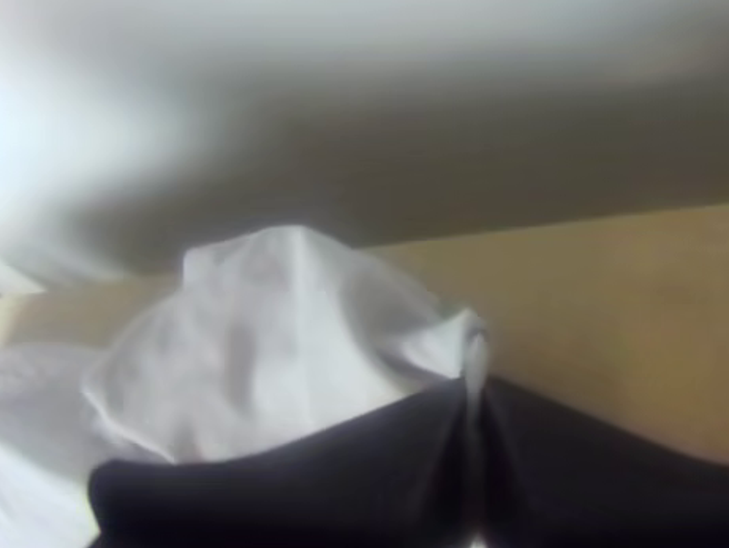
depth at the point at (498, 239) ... 9.7 in.
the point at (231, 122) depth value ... 19.7 in.
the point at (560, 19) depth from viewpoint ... 13.1 in.
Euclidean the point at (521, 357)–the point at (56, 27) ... 18.4 in.
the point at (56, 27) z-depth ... 15.6 in.
